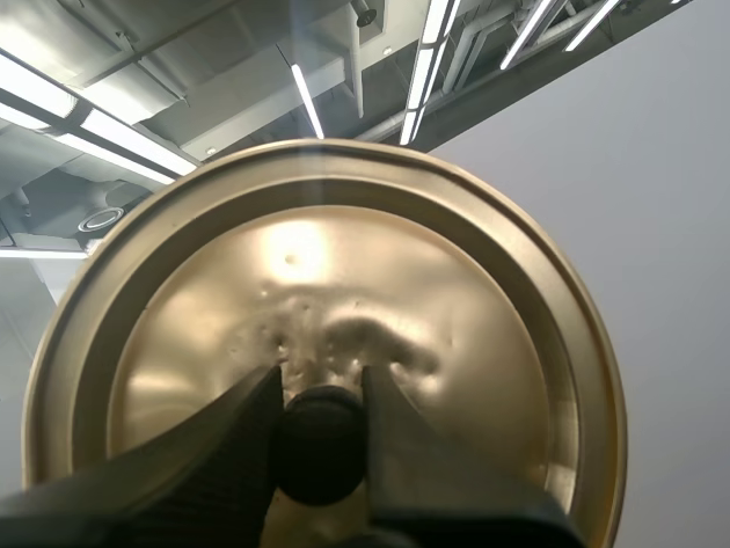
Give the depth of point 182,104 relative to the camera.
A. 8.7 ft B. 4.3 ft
A. 8.7 ft

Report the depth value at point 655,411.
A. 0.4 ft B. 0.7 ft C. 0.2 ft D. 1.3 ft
D. 1.3 ft

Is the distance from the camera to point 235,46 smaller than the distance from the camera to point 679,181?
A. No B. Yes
A. No

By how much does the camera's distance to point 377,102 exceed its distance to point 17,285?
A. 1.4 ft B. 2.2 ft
B. 2.2 ft

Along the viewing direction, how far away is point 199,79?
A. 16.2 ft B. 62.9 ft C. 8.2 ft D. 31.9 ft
C. 8.2 ft

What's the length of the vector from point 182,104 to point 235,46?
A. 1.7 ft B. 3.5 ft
A. 1.7 ft

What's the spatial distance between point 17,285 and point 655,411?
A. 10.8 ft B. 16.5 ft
A. 10.8 ft

